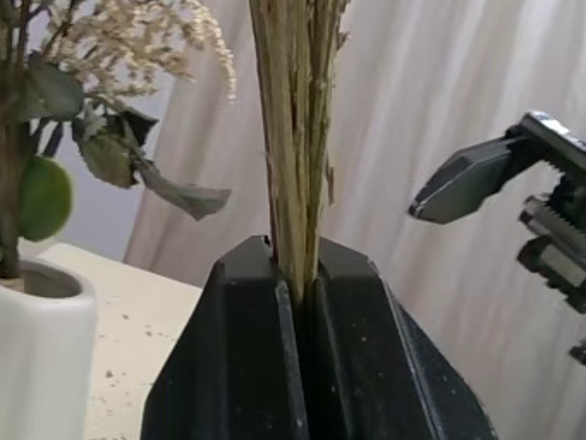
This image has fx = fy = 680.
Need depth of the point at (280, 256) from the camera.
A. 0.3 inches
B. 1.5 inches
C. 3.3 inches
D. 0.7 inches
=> C. 3.3 inches
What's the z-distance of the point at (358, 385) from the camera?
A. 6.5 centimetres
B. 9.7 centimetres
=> A. 6.5 centimetres
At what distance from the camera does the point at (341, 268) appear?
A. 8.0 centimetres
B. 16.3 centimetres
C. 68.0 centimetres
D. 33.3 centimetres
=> A. 8.0 centimetres
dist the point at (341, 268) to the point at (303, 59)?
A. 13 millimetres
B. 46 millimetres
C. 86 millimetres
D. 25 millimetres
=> D. 25 millimetres
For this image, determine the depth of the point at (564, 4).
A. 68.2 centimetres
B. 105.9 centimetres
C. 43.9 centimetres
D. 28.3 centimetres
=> B. 105.9 centimetres
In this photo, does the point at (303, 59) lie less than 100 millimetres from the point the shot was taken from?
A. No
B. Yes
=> B. Yes
